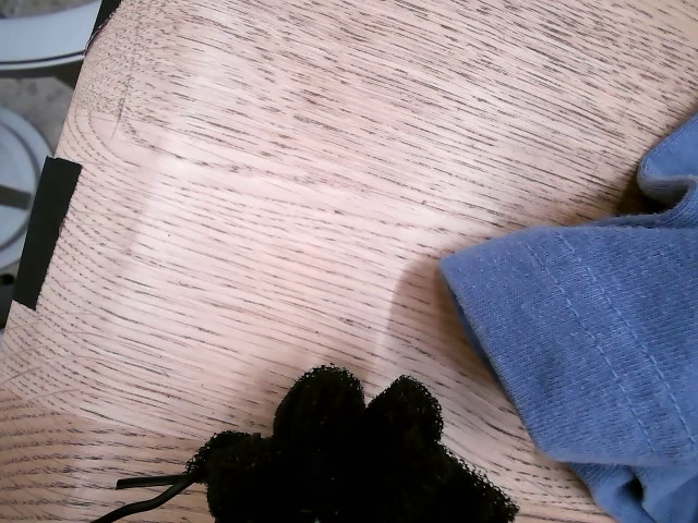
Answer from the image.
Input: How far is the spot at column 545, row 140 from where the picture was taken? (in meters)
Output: ~0.105 meters
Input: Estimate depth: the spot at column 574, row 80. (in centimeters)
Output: ~10.5 centimeters
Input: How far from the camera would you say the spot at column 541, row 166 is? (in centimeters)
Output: ~10.5 centimeters
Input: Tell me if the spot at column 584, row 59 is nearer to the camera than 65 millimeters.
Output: No
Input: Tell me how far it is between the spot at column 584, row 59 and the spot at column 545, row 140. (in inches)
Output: ~0.9 inches
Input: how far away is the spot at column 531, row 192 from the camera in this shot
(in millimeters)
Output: ~103 millimeters
